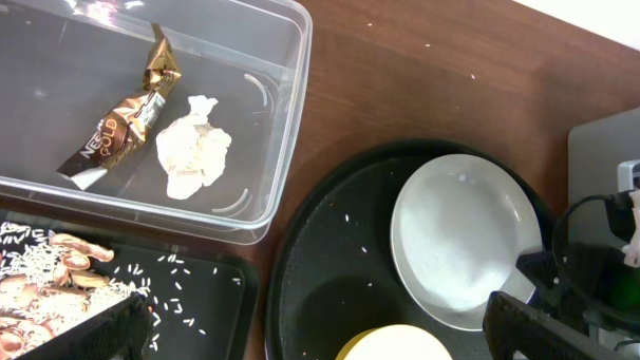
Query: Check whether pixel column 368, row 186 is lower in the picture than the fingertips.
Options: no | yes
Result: no
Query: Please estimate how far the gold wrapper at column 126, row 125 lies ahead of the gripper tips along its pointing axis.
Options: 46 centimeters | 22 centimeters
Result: 22 centimeters
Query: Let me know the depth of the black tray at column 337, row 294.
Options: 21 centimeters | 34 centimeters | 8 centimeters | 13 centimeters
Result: 34 centimeters
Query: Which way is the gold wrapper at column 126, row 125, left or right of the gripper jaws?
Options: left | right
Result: left
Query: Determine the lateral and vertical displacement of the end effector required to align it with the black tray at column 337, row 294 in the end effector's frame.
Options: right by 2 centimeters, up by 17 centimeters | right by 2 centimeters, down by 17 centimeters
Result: right by 2 centimeters, down by 17 centimeters
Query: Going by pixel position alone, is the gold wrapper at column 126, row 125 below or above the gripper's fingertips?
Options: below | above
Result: above
